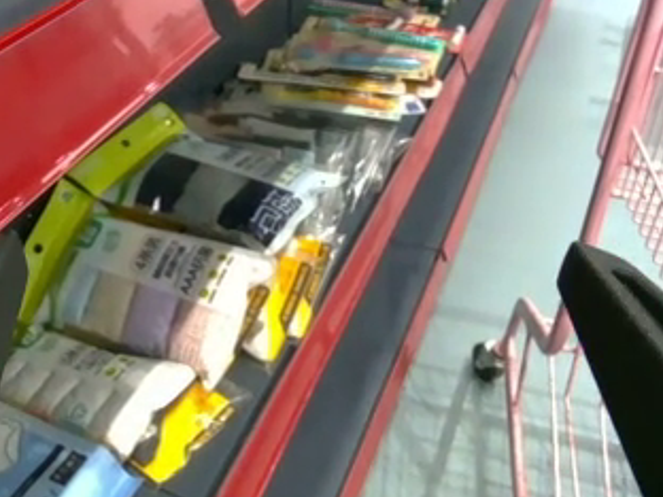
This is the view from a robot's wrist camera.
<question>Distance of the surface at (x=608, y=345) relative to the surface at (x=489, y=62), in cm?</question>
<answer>Somewhere around 197.7 centimetres.</answer>
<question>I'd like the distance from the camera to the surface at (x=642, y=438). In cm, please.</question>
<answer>Close to 11.0 centimetres.</answer>
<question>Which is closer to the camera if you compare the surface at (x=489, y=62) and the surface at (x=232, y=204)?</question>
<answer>It looks like the surface at (x=232, y=204) is nearer.</answer>
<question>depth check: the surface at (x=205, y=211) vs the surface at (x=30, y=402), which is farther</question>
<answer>Probably the surface at (x=205, y=211).</answer>
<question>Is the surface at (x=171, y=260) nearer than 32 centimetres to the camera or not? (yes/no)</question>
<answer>no</answer>
